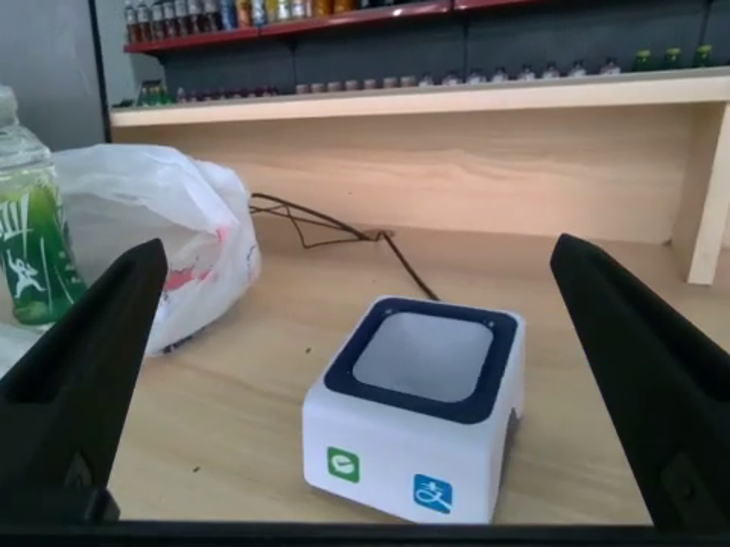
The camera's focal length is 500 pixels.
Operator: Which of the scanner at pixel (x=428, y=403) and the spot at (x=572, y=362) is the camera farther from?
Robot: the spot at (x=572, y=362)
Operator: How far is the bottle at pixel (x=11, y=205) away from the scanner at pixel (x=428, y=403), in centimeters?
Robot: 39 centimeters
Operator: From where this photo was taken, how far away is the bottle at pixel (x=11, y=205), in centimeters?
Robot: 41 centimeters
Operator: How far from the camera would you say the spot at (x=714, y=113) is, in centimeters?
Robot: 44 centimeters
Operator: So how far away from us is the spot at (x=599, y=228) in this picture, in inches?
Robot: 23 inches
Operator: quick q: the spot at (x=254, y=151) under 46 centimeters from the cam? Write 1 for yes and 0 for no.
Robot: 0
